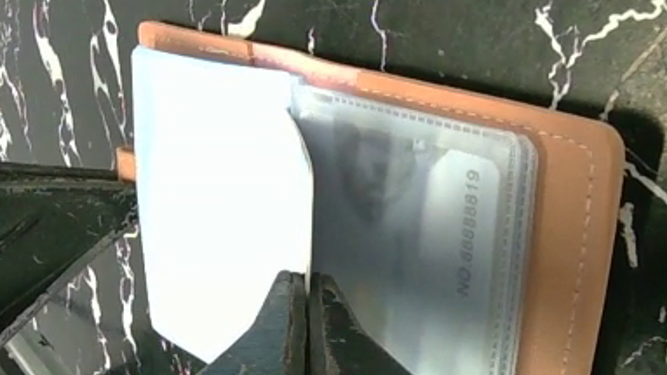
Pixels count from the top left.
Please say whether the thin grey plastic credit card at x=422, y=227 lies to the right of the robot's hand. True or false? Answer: True.
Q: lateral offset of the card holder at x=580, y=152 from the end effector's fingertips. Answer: Around 4.4 centimeters to the right.
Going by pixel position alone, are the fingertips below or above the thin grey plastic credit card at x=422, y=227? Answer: The fingertips appear below the thin grey plastic credit card at x=422, y=227 in the camera image.
